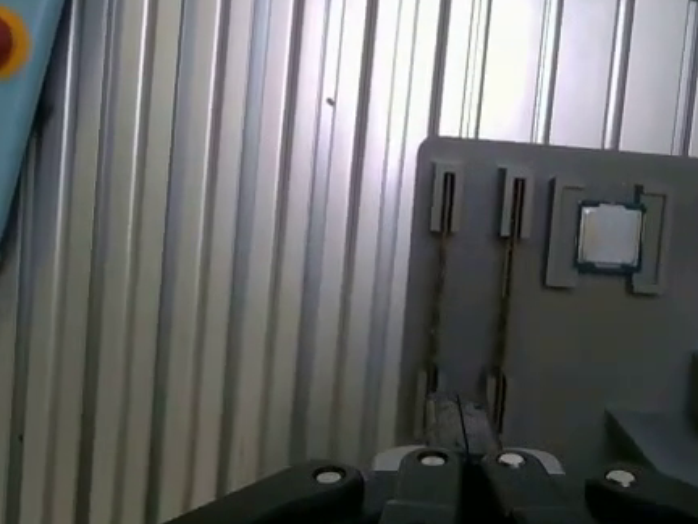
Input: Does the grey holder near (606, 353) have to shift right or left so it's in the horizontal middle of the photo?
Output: left
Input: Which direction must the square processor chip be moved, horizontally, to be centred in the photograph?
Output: left
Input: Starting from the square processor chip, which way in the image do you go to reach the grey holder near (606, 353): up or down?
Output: down
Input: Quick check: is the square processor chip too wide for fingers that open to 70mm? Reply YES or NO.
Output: NO
